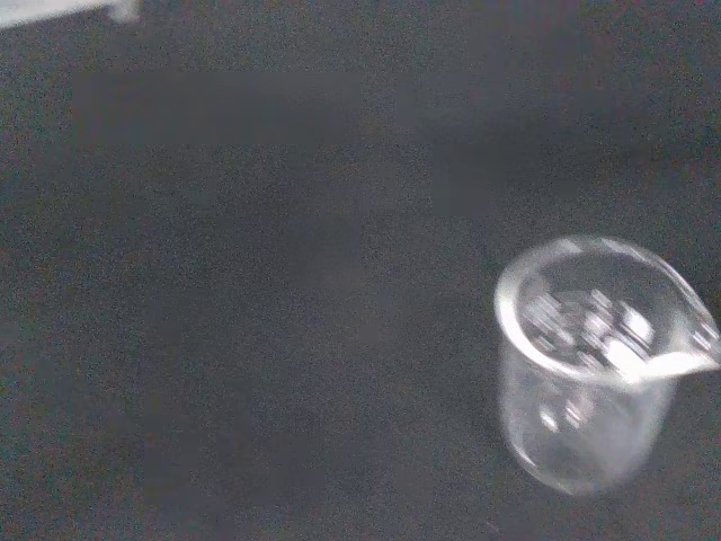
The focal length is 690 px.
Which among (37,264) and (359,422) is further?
(37,264)

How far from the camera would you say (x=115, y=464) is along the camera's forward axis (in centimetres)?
27.6

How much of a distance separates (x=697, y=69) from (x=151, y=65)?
360mm

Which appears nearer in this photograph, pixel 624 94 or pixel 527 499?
pixel 527 499

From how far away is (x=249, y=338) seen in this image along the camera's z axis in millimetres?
310

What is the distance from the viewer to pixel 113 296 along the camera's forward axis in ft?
1.118

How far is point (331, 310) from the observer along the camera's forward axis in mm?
314

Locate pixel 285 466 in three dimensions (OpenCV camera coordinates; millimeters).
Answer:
(-30, 75, 264)

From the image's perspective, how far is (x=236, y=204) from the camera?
377 mm

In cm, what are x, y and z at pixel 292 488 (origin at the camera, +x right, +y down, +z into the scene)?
(-2.7, 8.1, 25.8)

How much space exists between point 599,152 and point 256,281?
0.633 feet

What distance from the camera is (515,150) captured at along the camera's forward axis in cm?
37.6

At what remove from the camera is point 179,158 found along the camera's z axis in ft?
1.374

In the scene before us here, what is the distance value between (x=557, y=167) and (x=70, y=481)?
271 millimetres

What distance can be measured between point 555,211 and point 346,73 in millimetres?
182

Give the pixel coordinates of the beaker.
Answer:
(590, 361)

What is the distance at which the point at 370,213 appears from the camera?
0.356m

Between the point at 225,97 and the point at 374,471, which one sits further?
the point at 225,97
